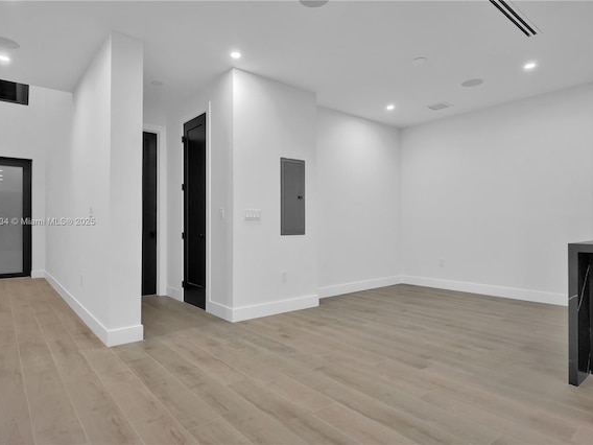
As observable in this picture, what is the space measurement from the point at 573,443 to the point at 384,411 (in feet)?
2.90

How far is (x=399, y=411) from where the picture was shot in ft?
6.93

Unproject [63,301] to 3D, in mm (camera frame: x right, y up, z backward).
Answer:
(-3313, -1119, -5343)

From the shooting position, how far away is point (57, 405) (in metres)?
2.18

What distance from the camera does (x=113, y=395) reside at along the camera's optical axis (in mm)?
2317

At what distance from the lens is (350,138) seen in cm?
607

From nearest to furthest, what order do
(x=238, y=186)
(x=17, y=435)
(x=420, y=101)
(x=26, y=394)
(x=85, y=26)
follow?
(x=17, y=435) < (x=26, y=394) < (x=85, y=26) < (x=238, y=186) < (x=420, y=101)

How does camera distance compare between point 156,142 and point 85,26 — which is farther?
point 156,142

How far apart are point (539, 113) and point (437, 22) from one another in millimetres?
2886

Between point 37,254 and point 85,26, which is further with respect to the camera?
point 37,254

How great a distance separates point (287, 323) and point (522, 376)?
7.24 ft

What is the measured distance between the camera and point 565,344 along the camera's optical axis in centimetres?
331

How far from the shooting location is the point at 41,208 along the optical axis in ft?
25.4

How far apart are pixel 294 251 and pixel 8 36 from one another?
3.58m

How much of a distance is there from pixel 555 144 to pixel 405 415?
15.3 ft

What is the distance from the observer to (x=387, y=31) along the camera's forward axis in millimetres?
3463

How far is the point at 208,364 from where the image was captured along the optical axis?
284cm

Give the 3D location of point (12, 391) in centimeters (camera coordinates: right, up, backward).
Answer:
(-179, -106, -237)

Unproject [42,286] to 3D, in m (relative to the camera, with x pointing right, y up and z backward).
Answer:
(-4.46, -1.13, -6.61)

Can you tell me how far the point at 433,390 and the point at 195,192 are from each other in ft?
12.0

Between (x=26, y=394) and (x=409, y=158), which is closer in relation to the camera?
(x=26, y=394)

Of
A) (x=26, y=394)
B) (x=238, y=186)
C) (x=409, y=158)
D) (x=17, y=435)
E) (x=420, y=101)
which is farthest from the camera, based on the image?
(x=409, y=158)

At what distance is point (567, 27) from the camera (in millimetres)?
3403
